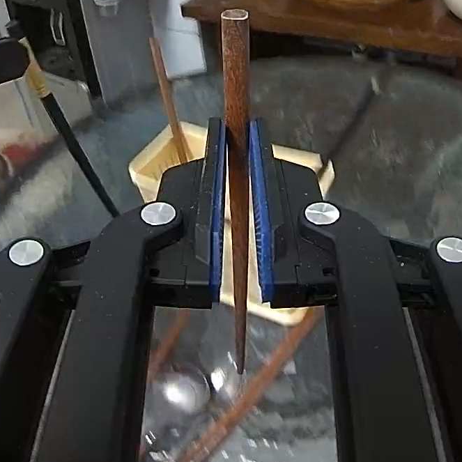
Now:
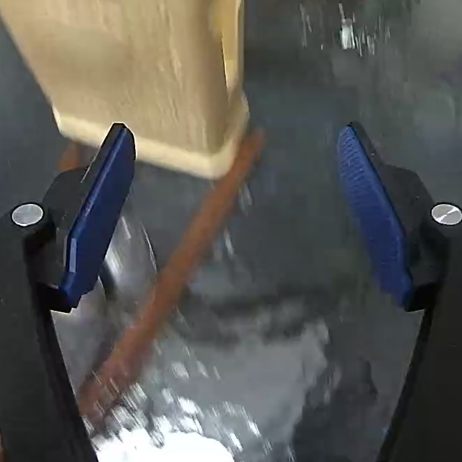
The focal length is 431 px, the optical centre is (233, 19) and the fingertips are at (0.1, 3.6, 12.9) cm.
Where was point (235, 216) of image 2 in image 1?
[302, 346]
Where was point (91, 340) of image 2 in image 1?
[192, 426]
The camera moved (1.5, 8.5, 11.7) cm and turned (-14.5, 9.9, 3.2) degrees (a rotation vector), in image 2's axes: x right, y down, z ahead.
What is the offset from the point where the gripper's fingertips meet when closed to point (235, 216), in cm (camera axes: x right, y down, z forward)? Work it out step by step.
Match in image 1: (302, 346)
Lens distortion: too large to triangulate
Depth by eye ≈ 23.6 cm
Right of the camera ≈ 0.1 cm
Down from the camera ≈ 11.7 cm
Offset = (right, down, depth) - fingertips = (0.1, 11.7, 23.6) - (0.1, 3.6, 12.9) = (0.0, 8.1, 10.7) cm
If I closed now, would that point be between the fingertips? no
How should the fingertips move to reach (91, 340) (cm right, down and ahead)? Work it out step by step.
Match in image 1: (192, 426)
Lens distortion: too large to triangulate
Depth by eye ≈ 17.4 cm
Right of the camera ≈ -7.7 cm
Down from the camera ≈ 17.3 cm
Offset = (right, down, depth) - fingertips = (-7.7, 17.3, 17.4) - (0.1, 3.6, 12.9) = (-7.8, 13.7, 4.5) cm
If I closed now, would that point be between the fingertips? no
